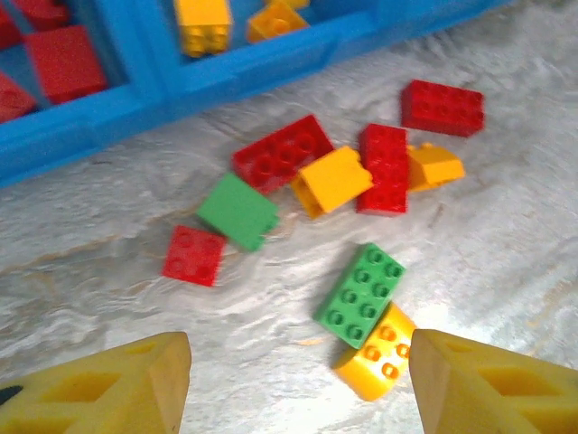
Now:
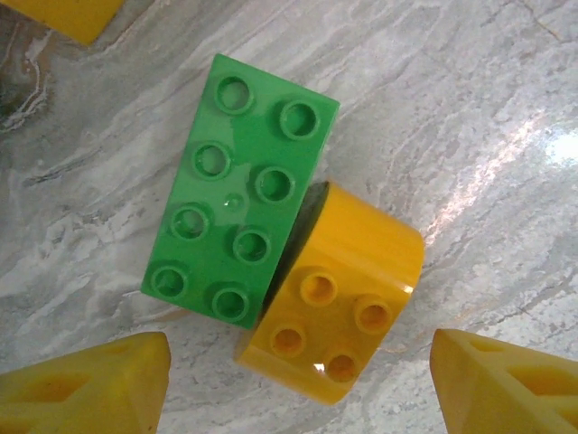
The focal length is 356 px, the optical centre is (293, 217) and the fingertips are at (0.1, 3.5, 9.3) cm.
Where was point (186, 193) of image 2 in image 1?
[351, 285]
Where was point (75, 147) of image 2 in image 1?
[292, 256]
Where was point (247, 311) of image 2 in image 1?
[364, 338]
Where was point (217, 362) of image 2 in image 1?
[320, 373]
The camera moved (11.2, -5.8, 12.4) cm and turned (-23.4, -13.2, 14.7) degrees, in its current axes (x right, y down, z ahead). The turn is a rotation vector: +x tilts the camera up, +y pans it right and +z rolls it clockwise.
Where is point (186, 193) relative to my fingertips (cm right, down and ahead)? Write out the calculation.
Same point in image 1: (351, 285)
Lens distortion: small
Without the rotation = (351, 285) rotated by (23.4, 13.2, -14.7) degrees = (439, 108)
Parallax in x = 439 - 186 = 253 px
Pixels from centre = 439 - 293 = 146 px
Depth = (focal length * move right - pixels from centre * move ahead) / parallax = (356 * 11.2 - 146 * 12.4) / 253 = (3987.2 - 1810.4) / 253 = 2176.8 / 253 = 8.6 cm
Right of the camera = (x - centre x) * depth / focal length = (186 - 293) * 8.6 / 356 = -2.6 cm
Down from the camera = (y - centre y) * depth / focal length = (193 - 217) * 8.6 / 356 = -0.6 cm
From the fingertips = (right, down, depth) - fingertips = (-2.6, -0.6, 8.6) - (0.1, 3.5, 9.3) = (-2.7, -4.1, -0.7) cm
Between the fingers? no
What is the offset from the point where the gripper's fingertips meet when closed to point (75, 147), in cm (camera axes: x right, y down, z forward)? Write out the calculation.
Same point in image 1: (292, 256)
Lens distortion: small
Without the rotation = (292, 256) rotated by (23.4, 13.2, -14.7) degrees = (368, 95)
Parallax in x = 368 - 75 = 293 px
Pixels from centre = 368 - 293 = 75 px
Depth = (focal length * move right - pixels from centre * move ahead) / parallax = (356 * 11.2 - 75 * 12.4) / 293 = (3987.2 - 930) / 293 = 3057.2 / 293 = 10.4 cm
Right of the camera = (x - centre x) * depth / focal length = (75 - 293) * 10.4 / 356 = -6.4 cm
Down from the camera = (y - centre y) * depth / focal length = (147 - 217) * 10.4 / 356 = -2.0 cm
From the fingertips = (right, down, depth) - fingertips = (-6.4, -2.0, 10.4) - (0.1, 3.5, 9.3) = (-6.5, -5.5, 1.1) cm
Between the fingers? no
